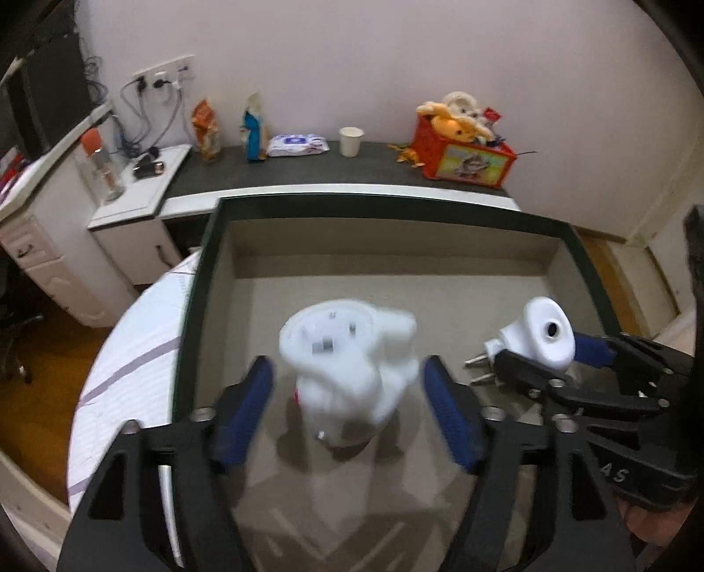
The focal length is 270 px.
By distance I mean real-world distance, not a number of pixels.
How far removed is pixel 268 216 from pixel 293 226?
0.018 m

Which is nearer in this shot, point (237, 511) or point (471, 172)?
point (237, 511)

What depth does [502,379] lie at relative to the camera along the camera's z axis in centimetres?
12.9

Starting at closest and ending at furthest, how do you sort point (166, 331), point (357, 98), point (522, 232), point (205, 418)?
point (205, 418)
point (166, 331)
point (522, 232)
point (357, 98)

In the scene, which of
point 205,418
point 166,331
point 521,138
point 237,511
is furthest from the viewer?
point 521,138

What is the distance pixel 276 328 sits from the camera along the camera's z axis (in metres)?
0.161

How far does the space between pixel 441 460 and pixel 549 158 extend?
1482 millimetres

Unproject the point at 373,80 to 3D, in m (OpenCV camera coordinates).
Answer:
(0.093, -0.692, 0.696)

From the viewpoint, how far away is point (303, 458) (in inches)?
4.86

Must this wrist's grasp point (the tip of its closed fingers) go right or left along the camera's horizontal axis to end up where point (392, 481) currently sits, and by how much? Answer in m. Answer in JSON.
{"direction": "right", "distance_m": 0.026}

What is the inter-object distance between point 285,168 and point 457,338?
0.759 m

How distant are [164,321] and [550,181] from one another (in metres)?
1.672

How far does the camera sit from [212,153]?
745 mm

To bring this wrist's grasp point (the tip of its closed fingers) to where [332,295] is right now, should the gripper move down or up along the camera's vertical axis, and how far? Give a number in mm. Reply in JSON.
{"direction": "up", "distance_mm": 31}

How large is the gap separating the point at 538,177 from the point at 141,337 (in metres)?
1.598

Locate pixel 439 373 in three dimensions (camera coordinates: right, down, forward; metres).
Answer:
(0.036, 0.032, 0.095)

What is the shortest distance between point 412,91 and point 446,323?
918 millimetres

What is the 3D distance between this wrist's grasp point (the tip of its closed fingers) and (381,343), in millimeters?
41

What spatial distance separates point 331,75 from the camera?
0.672 meters

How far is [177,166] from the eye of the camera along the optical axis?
2.301 feet

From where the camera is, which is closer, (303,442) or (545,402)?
(545,402)

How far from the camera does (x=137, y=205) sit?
0.591 metres

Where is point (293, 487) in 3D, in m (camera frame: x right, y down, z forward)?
(-0.028, 0.105, 0.114)

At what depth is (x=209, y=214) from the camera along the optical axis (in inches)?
26.09

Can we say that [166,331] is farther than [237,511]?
Yes

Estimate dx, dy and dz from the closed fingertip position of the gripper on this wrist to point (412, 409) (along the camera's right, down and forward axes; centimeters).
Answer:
(3.9, 3.4, 1.2)

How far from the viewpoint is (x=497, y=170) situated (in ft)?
2.525
